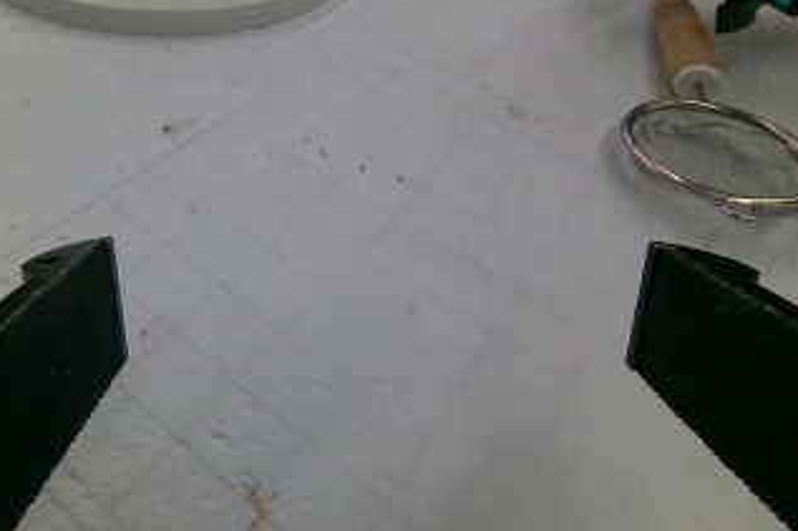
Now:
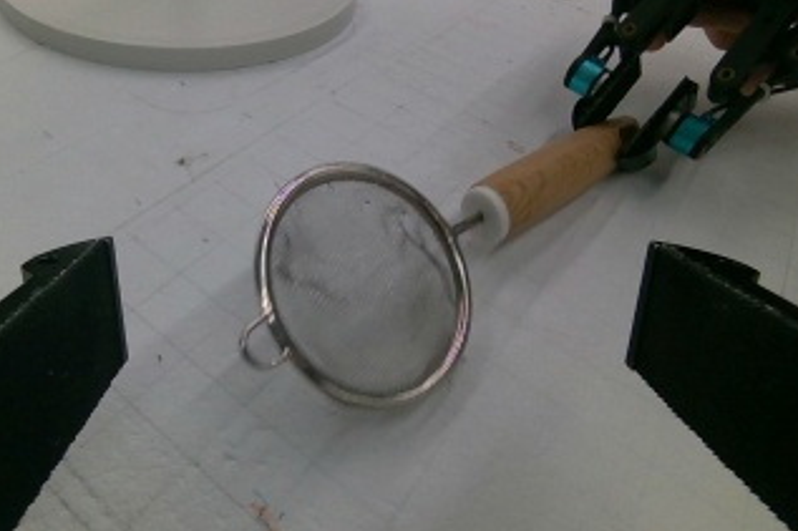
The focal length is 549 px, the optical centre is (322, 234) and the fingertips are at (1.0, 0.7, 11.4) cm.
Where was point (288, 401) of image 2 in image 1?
[280, 376]
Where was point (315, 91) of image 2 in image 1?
[307, 57]
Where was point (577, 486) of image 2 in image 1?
[584, 462]
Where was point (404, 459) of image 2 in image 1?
[403, 436]
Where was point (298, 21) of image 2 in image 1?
out of view
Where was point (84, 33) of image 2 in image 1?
out of view
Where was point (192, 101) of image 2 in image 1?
[177, 67]
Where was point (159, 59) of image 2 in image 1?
[143, 22]
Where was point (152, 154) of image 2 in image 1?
[135, 122]
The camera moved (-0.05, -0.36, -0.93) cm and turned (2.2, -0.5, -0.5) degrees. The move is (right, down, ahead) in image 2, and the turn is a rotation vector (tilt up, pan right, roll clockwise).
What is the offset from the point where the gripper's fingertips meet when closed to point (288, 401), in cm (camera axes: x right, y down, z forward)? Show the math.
In image 1: (280, 376)
Lens distortion: small
Without the rotation = (280, 376) rotated by (-2.2, 0.5, 0.5) degrees = (283, 398)
Disparity in x = 283 - 288 = -5 px, too small to triangulate
Depth by eye ~ 15.3 cm
Right of the camera = (x - centre x) * depth / focal length = (288 - 322) * 15.3 / 549 = -0.9 cm
Down from the camera = (y - centre y) * depth / focal length = (401 - 234) * 15.3 / 549 = 4.7 cm
From the fingertips = (right, down, depth) - fingertips = (-0.9, 4.7, 15.3) - (1.0, 0.7, 11.4) = (-1.9, 4.0, 3.9) cm
Between the fingers? no
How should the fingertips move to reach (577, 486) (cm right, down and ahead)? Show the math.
In image 1: (584, 462)
Lens distortion: small
Without the rotation = (584, 462) rotated by (-2.2, 0.5, 0.5) degrees = (592, 491)
Disparity in x = 592 - 577 = 15 px
Pixels from centre = 592 - 322 = 270 px
Depth = (focal length * move right - pixels from centre * move ahead) / disparity = (549 * (-0.05) - 270 * (-0.93)) / 15 = (-27.45 - (-251.1)) / 15 = 223.65 / 15 = 14.9 cm
Right of the camera = (x - centre x) * depth / focal length = (577 - 322) * 14.9 / 549 = 6.9 cm
Down from the camera = (y - centre y) * depth / focal length = (486 - 234) * 14.9 / 549 = 6.8 cm
From the fingertips = (right, down, depth) - fingertips = (6.9, 6.8, 14.9) - (1.0, 0.7, 11.4) = (5.9, 6.1, 3.5) cm
Between the fingers? no
